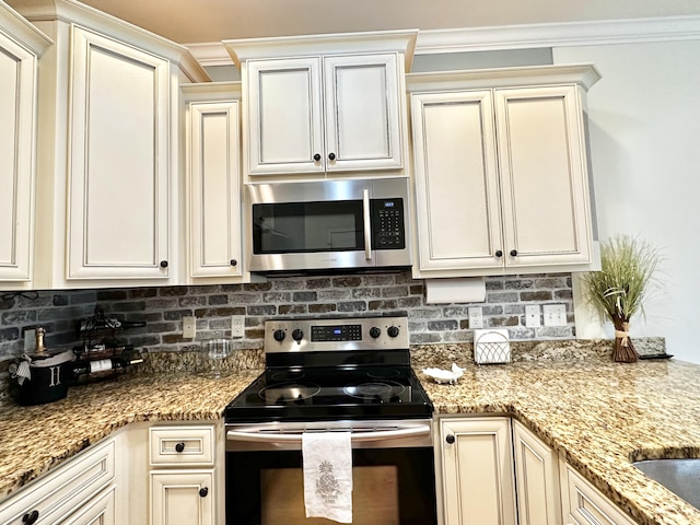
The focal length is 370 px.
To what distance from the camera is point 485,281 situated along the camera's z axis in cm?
200

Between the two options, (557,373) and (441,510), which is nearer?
(441,510)

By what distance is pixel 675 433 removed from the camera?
3.38 feet

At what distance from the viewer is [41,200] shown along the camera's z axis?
4.61ft

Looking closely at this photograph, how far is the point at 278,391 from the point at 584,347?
160cm

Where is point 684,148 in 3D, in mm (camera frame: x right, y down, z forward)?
(1831, -626, 2049)

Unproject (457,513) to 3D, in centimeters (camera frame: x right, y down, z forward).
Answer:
(40, 92, 137)

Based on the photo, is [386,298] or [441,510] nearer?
[441,510]

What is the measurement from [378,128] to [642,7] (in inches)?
62.7

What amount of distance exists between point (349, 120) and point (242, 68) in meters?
0.58

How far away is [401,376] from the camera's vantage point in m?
1.82

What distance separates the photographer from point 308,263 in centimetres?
171

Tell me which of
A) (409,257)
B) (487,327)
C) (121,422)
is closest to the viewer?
(121,422)

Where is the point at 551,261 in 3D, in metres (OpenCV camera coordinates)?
(0.94, 0.00, 1.75)

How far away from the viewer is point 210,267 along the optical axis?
178cm

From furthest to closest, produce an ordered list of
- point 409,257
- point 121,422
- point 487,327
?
1. point 487,327
2. point 409,257
3. point 121,422

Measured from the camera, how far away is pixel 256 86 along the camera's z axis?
1.77 m

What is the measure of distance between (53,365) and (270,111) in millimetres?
1431

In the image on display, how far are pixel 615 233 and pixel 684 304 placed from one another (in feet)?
1.69

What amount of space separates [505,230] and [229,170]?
1353 millimetres

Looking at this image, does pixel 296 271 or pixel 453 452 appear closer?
pixel 453 452

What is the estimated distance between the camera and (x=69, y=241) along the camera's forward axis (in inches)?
56.5

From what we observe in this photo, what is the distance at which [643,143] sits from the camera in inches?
81.3
